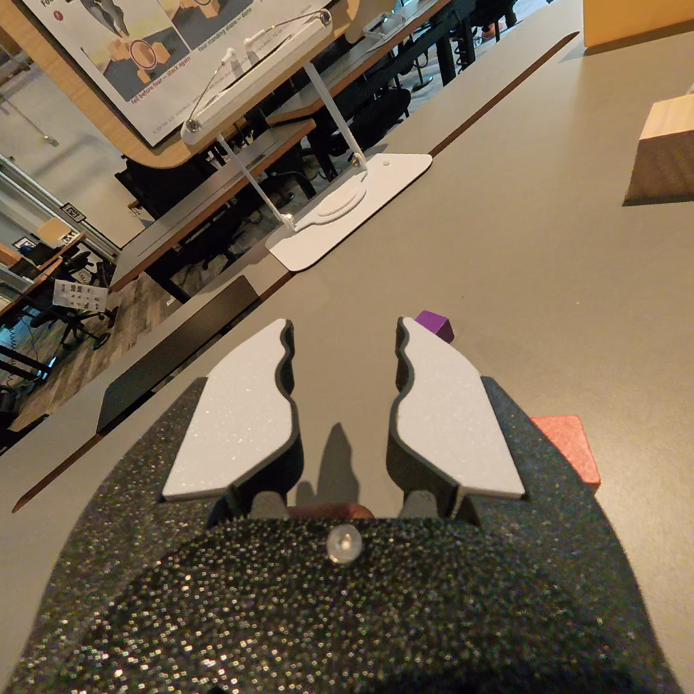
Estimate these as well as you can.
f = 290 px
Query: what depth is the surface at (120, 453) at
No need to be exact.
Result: About 12 in
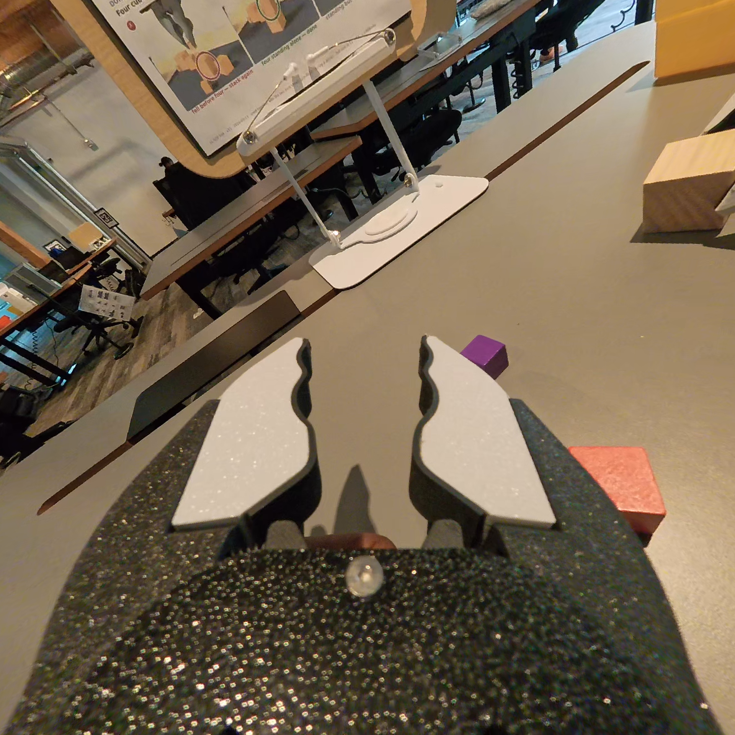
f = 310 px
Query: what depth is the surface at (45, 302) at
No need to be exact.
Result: About 117 in
